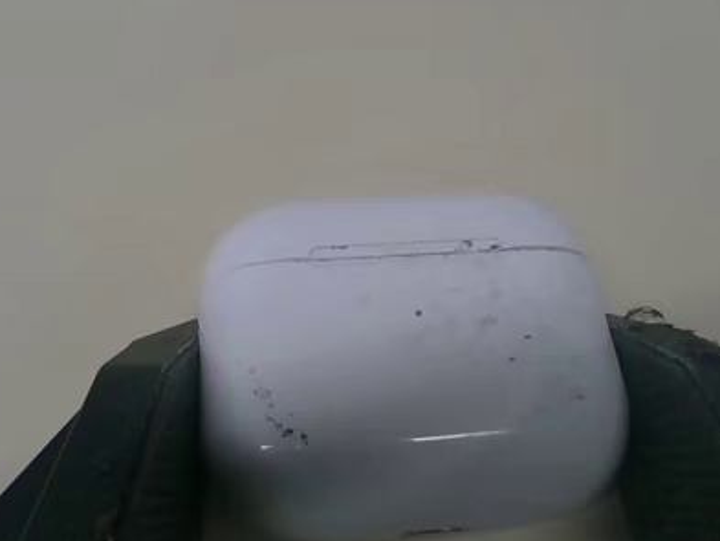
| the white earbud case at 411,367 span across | 0.05 m |
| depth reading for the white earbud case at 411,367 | 0.08 m |
